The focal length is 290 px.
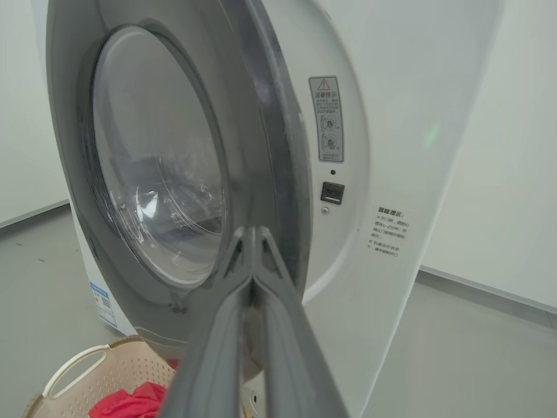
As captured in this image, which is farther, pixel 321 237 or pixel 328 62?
pixel 321 237

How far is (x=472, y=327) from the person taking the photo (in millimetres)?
779

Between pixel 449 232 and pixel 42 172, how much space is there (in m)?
1.379

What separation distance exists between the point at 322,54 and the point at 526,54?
633 mm

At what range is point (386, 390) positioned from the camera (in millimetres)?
584

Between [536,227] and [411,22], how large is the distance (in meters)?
0.771

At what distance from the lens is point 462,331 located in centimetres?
76.3

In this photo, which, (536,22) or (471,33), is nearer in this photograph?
(471,33)

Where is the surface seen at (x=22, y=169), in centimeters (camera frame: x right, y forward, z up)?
(-91.0, 90.9, 14.7)

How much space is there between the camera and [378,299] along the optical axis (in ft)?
1.021

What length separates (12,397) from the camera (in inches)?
17.49

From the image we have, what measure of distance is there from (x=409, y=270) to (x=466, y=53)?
0.592ft

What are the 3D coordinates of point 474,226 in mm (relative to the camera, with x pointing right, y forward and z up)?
(515, 816, -48)

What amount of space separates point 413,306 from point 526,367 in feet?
0.868

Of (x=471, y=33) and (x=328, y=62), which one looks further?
(x=328, y=62)

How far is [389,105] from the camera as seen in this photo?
0.250m

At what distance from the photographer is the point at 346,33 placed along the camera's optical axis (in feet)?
0.808

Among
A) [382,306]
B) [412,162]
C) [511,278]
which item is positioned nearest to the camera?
[412,162]

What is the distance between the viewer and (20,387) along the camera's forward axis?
0.463 m

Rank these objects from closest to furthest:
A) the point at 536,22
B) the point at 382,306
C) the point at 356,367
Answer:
1. the point at 382,306
2. the point at 356,367
3. the point at 536,22

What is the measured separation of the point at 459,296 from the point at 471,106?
2.767 ft

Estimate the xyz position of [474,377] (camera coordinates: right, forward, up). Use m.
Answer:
(0.427, 0.637, -0.365)

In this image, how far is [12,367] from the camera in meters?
0.495
